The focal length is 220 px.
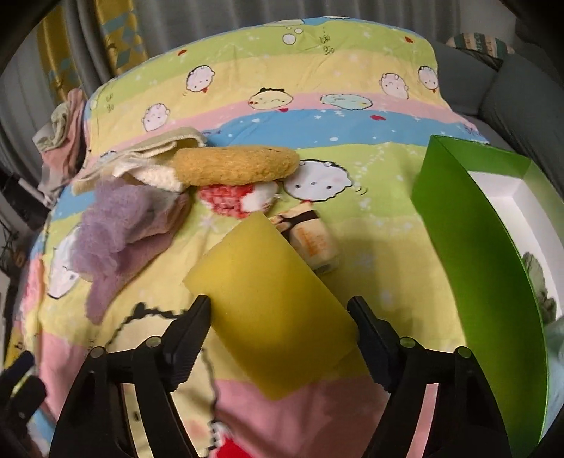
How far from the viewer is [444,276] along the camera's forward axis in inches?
5.24

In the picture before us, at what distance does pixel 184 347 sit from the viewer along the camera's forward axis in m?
0.074

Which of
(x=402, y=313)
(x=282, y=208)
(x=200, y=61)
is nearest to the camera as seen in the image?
(x=402, y=313)

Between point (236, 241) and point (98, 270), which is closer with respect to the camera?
point (236, 241)

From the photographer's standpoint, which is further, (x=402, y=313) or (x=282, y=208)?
(x=282, y=208)

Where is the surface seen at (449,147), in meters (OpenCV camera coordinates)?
(0.125, -0.069, 0.114)

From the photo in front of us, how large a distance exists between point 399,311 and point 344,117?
293mm

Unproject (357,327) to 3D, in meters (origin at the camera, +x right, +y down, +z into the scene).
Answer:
(0.036, 0.041, 0.093)

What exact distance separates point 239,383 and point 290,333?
6.1 centimetres

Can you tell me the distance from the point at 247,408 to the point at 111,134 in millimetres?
651

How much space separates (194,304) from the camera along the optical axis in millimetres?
98

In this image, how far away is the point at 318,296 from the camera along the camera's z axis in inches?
3.93

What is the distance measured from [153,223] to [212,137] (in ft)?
0.614

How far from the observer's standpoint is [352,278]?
0.149m

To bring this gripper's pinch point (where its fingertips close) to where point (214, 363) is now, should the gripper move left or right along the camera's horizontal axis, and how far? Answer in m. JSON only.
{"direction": "left", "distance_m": 0.046}

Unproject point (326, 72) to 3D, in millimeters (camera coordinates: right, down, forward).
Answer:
(102, -372, 367)

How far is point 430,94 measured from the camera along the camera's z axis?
14.05 inches

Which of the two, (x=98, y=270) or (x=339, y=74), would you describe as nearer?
(x=98, y=270)

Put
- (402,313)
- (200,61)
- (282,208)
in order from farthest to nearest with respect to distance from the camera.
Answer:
(200,61), (282,208), (402,313)

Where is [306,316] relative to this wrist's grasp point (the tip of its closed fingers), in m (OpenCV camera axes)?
(0.011, -0.001, -0.032)

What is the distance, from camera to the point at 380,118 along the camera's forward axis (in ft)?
0.934

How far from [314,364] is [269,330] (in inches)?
1.09

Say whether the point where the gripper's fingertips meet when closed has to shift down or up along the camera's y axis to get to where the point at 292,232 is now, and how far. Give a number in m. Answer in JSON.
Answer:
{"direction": "up", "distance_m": 0.043}

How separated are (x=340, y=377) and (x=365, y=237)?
108mm

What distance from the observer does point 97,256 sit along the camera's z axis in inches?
5.36

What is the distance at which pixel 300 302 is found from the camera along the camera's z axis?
0.100 metres

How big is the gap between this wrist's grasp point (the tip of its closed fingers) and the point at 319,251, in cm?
4.0
